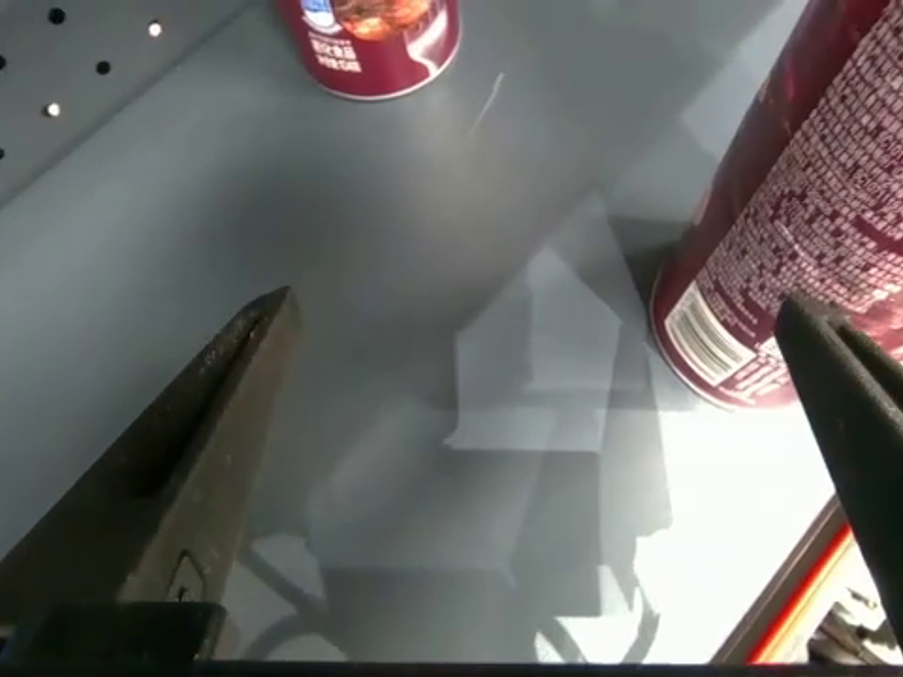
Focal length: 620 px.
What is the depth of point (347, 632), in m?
0.176
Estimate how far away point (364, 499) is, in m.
0.187
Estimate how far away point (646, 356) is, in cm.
19.5
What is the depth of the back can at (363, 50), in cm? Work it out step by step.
Real span ~ 5.8 cm
Edge pixels: (298, 50), (456, 50)
Span in pixels = 456 - 298 = 158 px
Depth = focal length * real span / span in pixels = 620 * 5.8 / 158 = 22.8 cm
